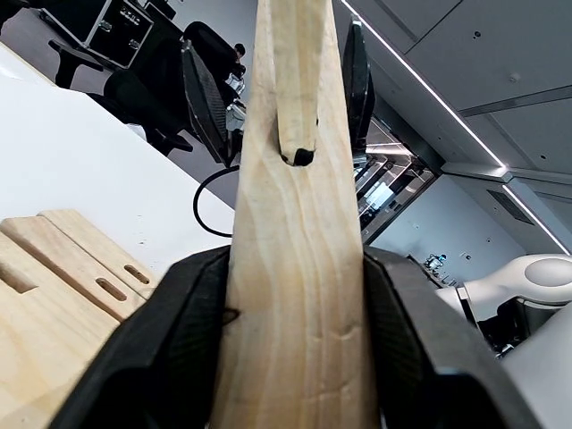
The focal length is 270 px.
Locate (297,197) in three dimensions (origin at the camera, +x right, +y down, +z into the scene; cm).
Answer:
(0.2, -1.1, 8.1)

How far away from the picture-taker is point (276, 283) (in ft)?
0.238

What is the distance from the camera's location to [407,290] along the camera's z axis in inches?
2.40

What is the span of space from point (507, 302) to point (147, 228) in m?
0.464

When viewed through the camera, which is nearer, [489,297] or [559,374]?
[559,374]

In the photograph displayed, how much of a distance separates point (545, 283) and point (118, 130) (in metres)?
0.774

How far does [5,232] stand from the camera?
9.46 inches

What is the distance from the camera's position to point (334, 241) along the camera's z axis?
78 millimetres

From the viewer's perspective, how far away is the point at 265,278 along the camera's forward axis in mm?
73

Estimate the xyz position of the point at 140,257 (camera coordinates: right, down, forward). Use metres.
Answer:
(-0.195, 0.031, 0.351)

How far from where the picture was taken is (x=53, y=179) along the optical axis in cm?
35.4

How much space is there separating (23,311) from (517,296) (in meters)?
0.430

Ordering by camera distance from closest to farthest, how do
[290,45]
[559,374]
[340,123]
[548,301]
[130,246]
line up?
[290,45], [340,123], [559,374], [548,301], [130,246]

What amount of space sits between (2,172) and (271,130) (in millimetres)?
393

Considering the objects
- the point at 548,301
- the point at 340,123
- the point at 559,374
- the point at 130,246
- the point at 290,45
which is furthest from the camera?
the point at 130,246

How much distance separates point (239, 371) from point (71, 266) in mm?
268

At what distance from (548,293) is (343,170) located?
0.292m

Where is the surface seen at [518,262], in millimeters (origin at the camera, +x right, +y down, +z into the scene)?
(247, 31, 295)

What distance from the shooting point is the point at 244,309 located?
0.070m

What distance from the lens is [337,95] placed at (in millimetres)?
103

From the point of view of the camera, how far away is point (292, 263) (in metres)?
0.074

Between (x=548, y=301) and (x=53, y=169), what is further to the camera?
(x=53, y=169)
